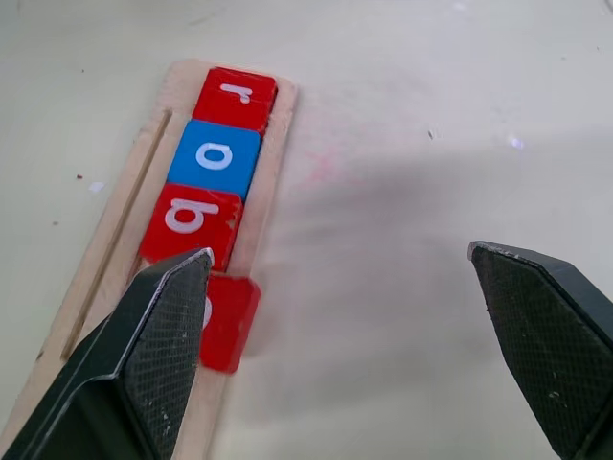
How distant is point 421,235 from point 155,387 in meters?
0.11

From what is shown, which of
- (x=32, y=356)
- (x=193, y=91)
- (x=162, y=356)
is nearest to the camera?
(x=162, y=356)

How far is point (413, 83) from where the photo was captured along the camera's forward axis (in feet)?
0.57

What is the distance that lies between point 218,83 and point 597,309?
154mm

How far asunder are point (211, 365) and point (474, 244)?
88mm

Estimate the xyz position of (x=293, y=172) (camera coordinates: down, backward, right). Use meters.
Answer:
(-0.023, -0.155, -0.003)

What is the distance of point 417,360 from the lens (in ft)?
0.39

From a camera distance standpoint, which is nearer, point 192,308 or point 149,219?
point 192,308

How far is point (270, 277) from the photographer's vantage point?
13.6 centimetres

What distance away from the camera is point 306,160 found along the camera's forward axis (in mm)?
158

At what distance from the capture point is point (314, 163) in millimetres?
157

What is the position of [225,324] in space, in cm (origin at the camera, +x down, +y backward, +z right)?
(3.1, -12.5, -2.5)

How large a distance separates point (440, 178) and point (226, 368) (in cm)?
11.0

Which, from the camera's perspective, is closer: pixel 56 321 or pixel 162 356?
pixel 162 356

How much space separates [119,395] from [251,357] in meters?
0.07

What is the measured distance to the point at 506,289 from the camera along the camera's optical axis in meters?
0.09

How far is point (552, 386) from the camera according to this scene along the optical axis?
70 millimetres

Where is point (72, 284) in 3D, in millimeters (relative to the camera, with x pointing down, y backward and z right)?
(19, -132, -81)

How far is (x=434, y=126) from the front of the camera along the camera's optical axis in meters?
0.17

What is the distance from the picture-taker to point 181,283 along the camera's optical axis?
7.9 cm

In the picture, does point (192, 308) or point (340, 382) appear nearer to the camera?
point (192, 308)

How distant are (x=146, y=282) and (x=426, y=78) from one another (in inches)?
6.27

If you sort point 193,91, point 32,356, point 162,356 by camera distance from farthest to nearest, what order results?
1. point 193,91
2. point 32,356
3. point 162,356
